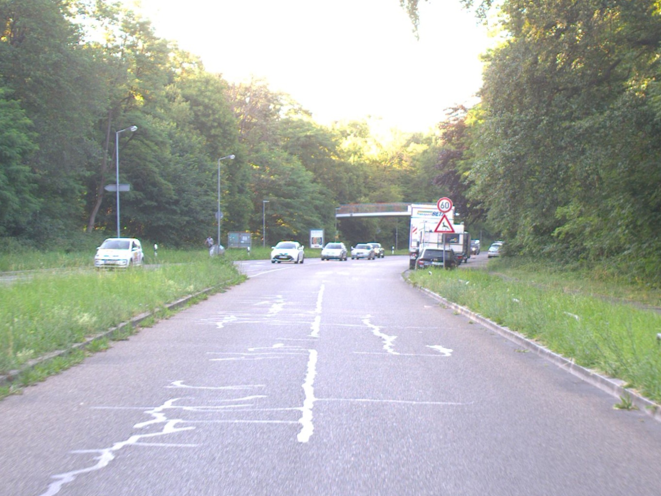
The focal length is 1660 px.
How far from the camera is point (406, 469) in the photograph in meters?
11.0

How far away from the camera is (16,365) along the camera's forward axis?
1701 cm

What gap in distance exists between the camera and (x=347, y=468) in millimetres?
10985

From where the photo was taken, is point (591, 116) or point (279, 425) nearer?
point (279, 425)

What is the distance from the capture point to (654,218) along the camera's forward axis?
154 feet

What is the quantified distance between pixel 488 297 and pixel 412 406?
1856cm

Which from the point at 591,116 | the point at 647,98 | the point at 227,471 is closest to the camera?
the point at 227,471

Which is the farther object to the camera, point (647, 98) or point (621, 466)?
point (647, 98)

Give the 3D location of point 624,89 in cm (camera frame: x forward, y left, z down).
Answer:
(4267, -755, -403)

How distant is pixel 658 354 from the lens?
17334 mm

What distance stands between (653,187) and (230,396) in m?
34.2

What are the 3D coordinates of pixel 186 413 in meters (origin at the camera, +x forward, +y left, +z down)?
(14.12, 1.23, 1.40)

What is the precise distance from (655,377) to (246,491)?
20.7 ft

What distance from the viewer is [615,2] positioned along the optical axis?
1504 inches

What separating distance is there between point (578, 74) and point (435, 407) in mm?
32706

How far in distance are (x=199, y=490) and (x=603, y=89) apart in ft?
107

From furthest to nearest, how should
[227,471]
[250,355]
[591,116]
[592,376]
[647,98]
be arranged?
1. [591,116]
2. [647,98]
3. [250,355]
4. [592,376]
5. [227,471]

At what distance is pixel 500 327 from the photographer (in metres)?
29.0

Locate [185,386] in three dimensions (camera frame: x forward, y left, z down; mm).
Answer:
(16637, 1458, 1381)

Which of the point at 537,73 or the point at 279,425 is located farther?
the point at 537,73

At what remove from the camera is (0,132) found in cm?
7980

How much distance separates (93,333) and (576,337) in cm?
634

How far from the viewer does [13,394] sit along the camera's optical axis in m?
15.4
